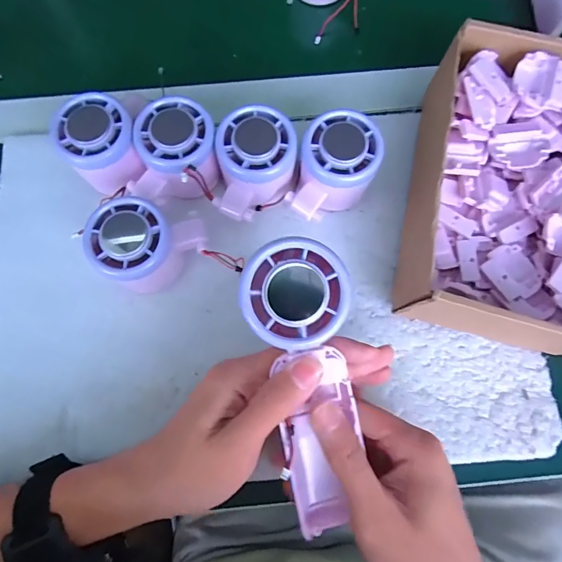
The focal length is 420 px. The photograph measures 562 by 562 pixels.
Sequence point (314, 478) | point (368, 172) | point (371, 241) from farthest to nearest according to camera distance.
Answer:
point (371, 241) > point (368, 172) > point (314, 478)

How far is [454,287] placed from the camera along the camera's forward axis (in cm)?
27.2

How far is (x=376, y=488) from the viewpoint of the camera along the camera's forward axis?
213mm

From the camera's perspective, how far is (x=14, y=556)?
0.755 ft

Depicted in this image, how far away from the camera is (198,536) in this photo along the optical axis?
1.416ft

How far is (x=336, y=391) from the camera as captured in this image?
0.234 m

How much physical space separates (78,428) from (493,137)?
0.358 metres

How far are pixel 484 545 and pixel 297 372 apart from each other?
339mm

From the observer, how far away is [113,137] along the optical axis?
28.4 cm

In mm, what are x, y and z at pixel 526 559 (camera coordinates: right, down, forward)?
(233, 265, 398)

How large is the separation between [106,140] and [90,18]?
23.66 inches

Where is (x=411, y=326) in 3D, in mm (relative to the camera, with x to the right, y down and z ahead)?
(96, 34, 307)

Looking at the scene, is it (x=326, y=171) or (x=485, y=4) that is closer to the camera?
(x=326, y=171)

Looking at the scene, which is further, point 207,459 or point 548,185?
point 548,185

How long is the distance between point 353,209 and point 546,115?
5.90 inches

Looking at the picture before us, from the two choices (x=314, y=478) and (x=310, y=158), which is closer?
(x=314, y=478)

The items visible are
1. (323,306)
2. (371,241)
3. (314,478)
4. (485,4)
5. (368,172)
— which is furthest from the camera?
(485,4)

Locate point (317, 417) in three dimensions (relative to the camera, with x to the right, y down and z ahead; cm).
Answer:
(1.9, 7.1, 21.8)

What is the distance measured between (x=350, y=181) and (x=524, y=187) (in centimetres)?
12.4

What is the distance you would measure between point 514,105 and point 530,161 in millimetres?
43

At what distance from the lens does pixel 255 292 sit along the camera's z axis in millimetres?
205

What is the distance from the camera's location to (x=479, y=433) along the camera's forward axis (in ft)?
0.947

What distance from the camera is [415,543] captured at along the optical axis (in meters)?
0.207
